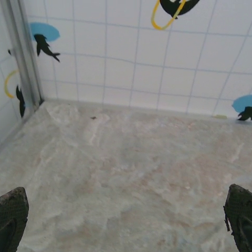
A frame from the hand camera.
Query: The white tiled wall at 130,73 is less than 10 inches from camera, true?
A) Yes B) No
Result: B
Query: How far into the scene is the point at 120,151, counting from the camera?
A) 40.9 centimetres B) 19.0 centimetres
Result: A
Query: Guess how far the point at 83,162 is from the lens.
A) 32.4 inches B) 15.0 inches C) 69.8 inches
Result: B
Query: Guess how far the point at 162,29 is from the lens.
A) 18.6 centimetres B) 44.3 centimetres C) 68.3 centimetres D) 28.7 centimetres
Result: B
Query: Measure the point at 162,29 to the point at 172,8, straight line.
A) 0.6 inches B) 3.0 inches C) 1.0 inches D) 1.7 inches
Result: D
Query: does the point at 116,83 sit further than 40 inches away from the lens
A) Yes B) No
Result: B
